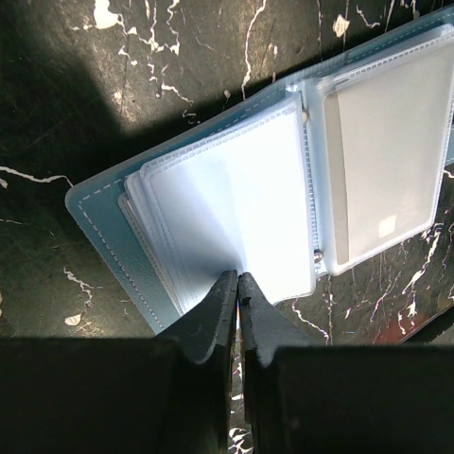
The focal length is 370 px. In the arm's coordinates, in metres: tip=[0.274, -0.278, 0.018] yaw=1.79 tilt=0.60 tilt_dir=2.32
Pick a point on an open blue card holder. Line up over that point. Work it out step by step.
Open blue card holder: pixel (220, 190)
Going straight down, the gripper lands at: (226, 267)
Offset right in the picture: about -0.009 m
Offset up in the picture: about 0.044 m
Picture right, in the arm's axes = (cos(yaw), sin(yaw)) = (cos(1.79), sin(1.79)) = (-0.217, 0.976)
Picture up, in the arm's axes = (-sin(yaw), cos(yaw)) = (-0.976, -0.217)
Move = offset right * picture right + offset up * picture up = -0.009 * (-0.217, 0.976) + 0.044 * (-0.976, -0.217) = (-0.041, -0.018) m
Target = tip + move = (0.274, -0.278) + (-0.041, -0.018) = (0.233, -0.296) m
Length of the move = sqrt((-0.041)^2 + (-0.018)^2) = 0.045 m
Lined up to begin with (within 0.02 m)? 0.045 >= 0.02, so no
